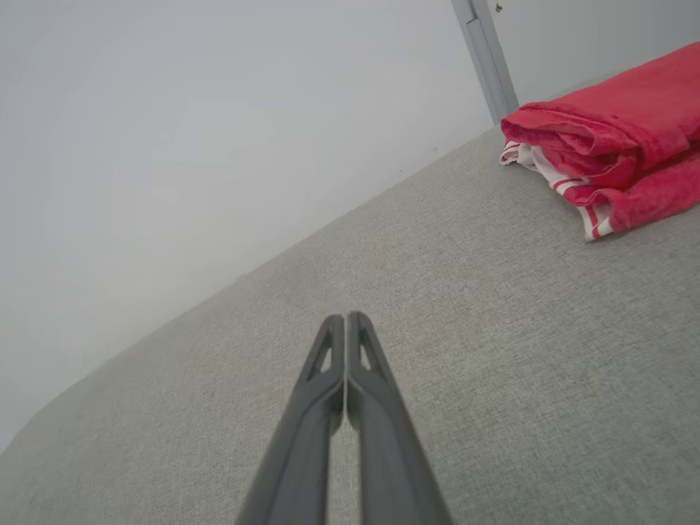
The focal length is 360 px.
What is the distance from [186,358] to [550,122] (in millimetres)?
378

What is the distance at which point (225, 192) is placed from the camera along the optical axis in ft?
1.956

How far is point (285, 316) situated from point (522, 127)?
242mm

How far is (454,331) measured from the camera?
21.7 cm

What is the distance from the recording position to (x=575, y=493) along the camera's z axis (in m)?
0.142

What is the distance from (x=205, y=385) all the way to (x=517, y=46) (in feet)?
2.109

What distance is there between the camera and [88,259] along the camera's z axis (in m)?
0.603

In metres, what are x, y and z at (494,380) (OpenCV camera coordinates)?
(0.074, 0.061, 0.187)

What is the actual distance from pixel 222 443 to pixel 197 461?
0.072 feet

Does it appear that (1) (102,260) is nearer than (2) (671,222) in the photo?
No

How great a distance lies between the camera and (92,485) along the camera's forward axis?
294 millimetres

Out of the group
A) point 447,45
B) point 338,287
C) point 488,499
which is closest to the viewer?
point 488,499

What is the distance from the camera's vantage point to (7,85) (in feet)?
1.530

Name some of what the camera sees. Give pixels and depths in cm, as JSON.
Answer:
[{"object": "red cloth", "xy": [645, 124], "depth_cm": 19.5}]

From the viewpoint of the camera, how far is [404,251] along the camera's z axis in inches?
11.92

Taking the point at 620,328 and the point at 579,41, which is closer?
the point at 620,328

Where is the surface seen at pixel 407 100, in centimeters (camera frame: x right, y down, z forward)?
(9.3, -26.1, 58.1)

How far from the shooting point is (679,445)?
13.6 cm
